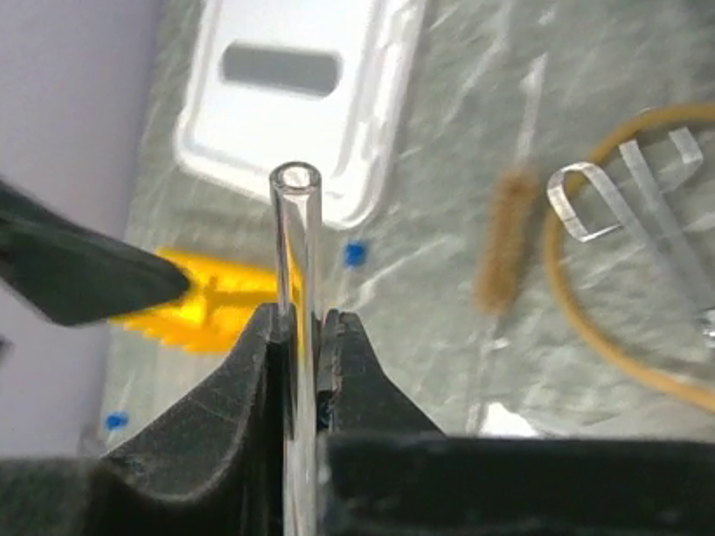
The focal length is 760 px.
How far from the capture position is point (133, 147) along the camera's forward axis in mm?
846

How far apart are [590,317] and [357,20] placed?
280mm

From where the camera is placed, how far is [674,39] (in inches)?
15.52

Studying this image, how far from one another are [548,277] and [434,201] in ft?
0.341

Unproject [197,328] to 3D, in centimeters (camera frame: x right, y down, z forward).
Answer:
(-12.3, 4.5, 57.9)

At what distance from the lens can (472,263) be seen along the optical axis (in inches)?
19.08

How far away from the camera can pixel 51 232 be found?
22.8 centimetres

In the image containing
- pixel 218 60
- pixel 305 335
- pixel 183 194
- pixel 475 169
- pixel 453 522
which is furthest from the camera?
pixel 183 194

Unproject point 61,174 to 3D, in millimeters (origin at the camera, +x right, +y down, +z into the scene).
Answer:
(-317, -100, 798)

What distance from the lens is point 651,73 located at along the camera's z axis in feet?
1.319

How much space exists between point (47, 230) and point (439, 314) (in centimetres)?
31.5

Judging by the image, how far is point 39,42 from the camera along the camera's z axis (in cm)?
75.6

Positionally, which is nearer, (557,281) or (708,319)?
(708,319)

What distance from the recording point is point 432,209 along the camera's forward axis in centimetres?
51.2

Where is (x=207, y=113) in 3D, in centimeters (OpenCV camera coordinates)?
(-14.0, -14.4, 69.7)

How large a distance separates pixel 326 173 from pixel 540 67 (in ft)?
0.607

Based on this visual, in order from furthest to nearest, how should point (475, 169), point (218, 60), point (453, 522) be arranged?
point (218, 60) > point (475, 169) > point (453, 522)

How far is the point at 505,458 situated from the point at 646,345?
0.393 metres

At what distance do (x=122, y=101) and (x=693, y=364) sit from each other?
0.662m

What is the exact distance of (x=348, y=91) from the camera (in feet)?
1.821

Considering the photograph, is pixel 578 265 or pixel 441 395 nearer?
pixel 578 265

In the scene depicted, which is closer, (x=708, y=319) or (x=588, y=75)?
(x=708, y=319)

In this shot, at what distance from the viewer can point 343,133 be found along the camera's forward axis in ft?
1.828
